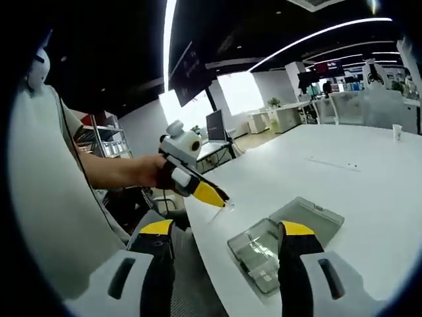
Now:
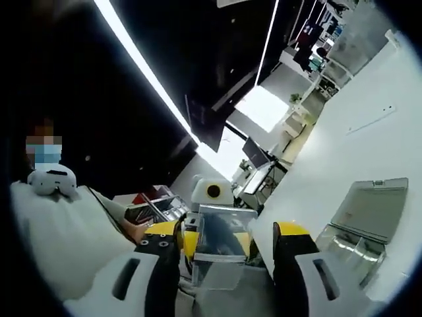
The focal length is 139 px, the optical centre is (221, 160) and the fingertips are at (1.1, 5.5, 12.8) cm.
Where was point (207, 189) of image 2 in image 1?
[193, 142]
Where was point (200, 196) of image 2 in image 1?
[184, 145]
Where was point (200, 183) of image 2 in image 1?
[188, 135]
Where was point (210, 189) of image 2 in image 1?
[194, 144]
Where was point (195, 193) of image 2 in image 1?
[181, 141]
